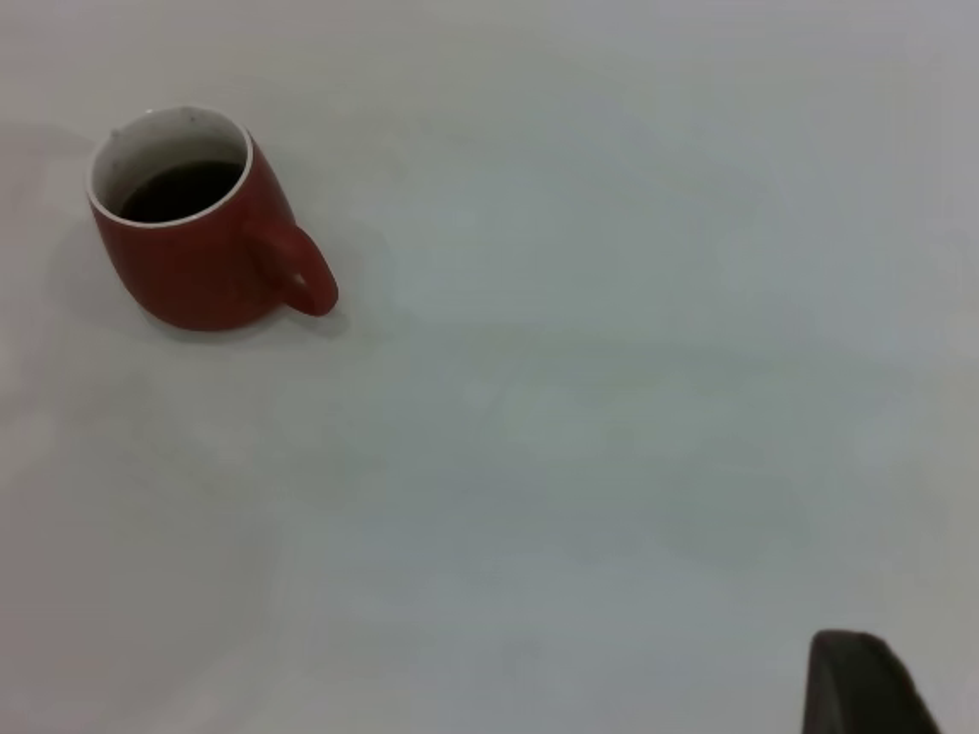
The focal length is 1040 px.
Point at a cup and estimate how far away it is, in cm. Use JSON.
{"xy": [188, 256], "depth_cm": 51.5}
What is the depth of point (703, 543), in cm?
52.3
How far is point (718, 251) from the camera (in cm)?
61.1
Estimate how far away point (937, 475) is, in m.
0.543
